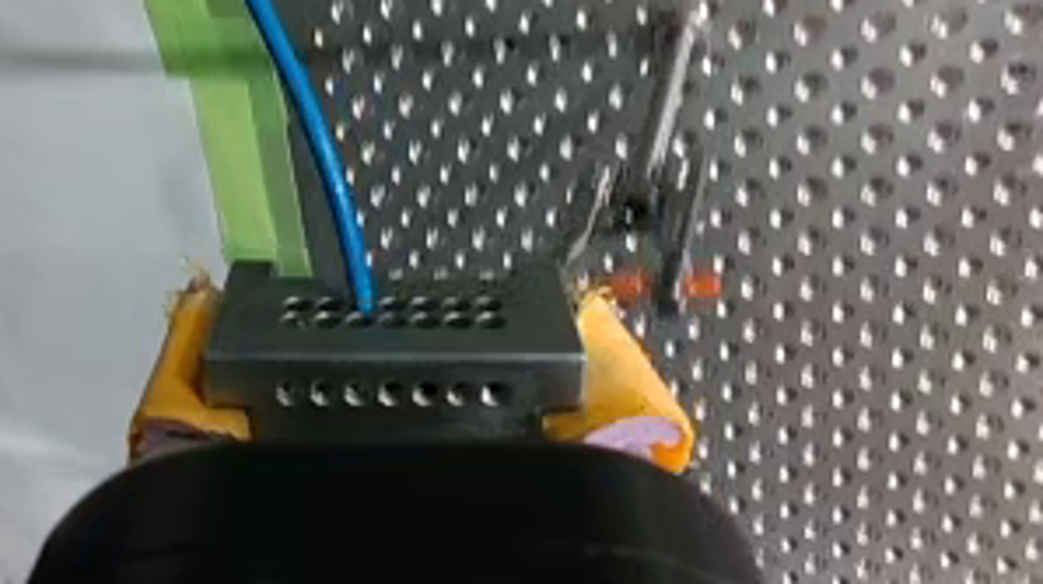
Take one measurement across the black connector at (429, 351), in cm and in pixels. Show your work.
Actual size ≈ 4.0 cm
Endpoints: (208, 351), (582, 351)
Apparent size = 582 - 208 = 374 px
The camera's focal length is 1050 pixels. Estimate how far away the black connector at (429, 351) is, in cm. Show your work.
Depth = focal length · actual size / apparent size = 1050 · 4.0 / 374 = 11.2 cm
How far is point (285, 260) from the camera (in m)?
0.457
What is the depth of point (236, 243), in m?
0.461
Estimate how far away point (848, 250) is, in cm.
37.1
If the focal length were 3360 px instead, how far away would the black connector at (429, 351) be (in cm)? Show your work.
Depth = focal length · actual size / apparent size = 3360 · 4.0 / 374 = 35.9 cm
